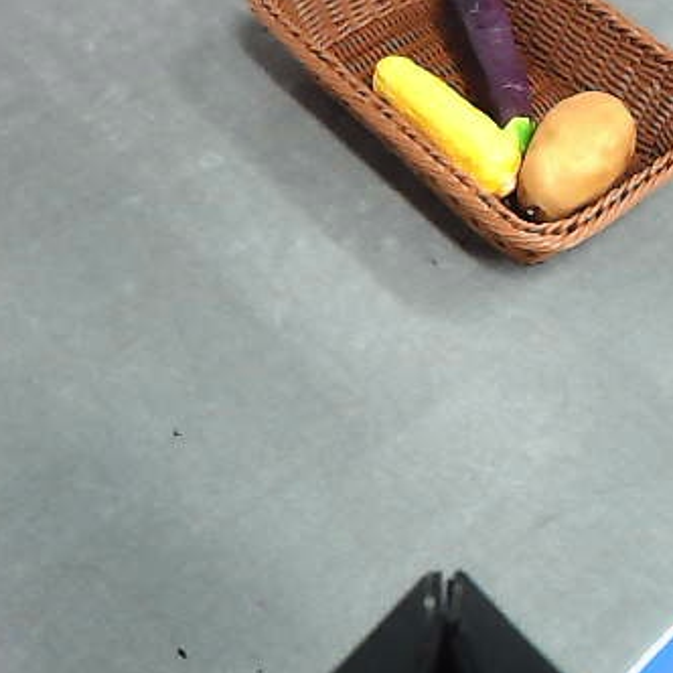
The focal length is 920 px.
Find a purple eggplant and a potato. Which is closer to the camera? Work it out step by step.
Purple eggplant: at (491, 43), depth ~ 62.2 cm
Potato: at (574, 151), depth ~ 55.4 cm
Comparison: 55.4 < 62.2
Closer to the camera: potato
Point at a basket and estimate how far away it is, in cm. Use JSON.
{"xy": [359, 1], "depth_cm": 65.7}
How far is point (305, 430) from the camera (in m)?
0.505
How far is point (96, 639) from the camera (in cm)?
43.9
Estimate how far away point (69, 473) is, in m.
0.481
